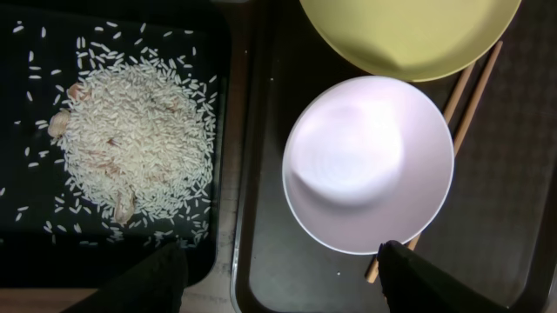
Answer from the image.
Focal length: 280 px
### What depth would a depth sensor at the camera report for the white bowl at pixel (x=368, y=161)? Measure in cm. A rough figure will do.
23 cm

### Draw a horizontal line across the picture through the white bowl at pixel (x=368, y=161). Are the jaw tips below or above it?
Below

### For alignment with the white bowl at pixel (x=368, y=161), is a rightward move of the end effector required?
Yes

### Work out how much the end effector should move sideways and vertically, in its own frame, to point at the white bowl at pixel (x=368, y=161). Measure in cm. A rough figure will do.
Right by 7 cm, then down by 3 cm

